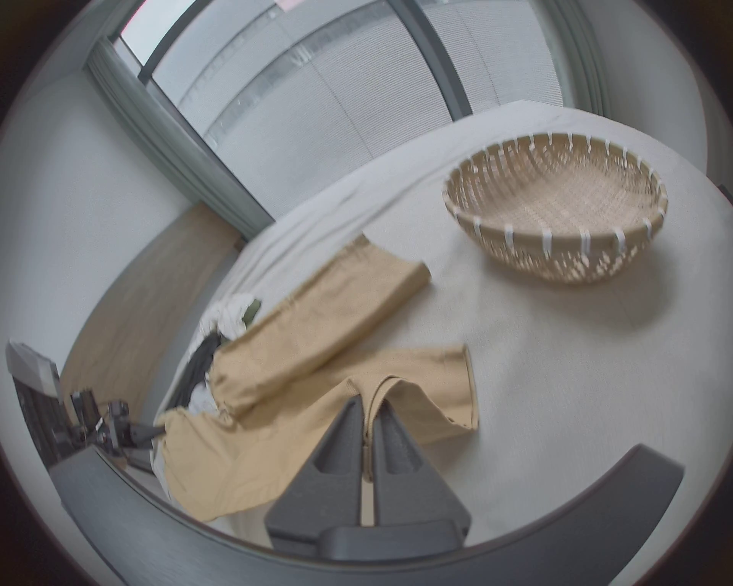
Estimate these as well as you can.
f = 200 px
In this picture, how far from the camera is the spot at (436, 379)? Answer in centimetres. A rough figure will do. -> around 16 centimetres
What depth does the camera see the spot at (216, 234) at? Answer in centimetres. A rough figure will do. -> around 109 centimetres
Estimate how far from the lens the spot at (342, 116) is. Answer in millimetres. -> around 880 millimetres
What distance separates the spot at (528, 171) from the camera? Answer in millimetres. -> around 232 millimetres
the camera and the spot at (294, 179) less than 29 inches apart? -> no
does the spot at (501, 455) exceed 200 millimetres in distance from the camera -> no
